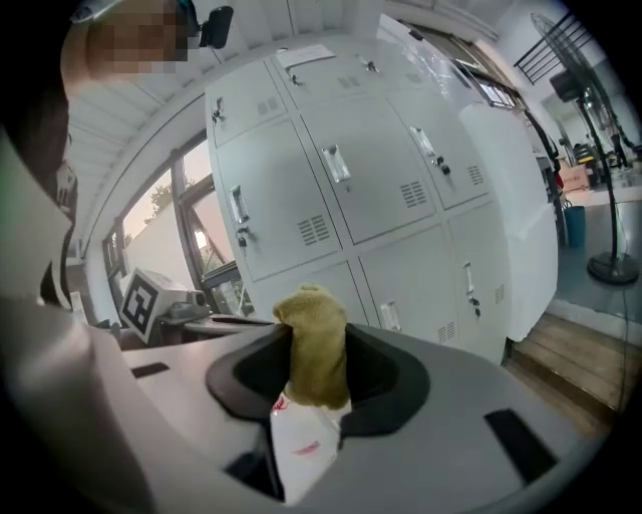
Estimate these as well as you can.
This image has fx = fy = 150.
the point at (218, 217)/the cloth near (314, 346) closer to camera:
the cloth near (314, 346)
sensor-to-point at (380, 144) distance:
13.8in
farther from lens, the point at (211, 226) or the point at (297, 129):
the point at (211, 226)
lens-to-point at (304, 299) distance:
3.7in
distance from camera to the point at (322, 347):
3.3in
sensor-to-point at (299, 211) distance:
15.0in
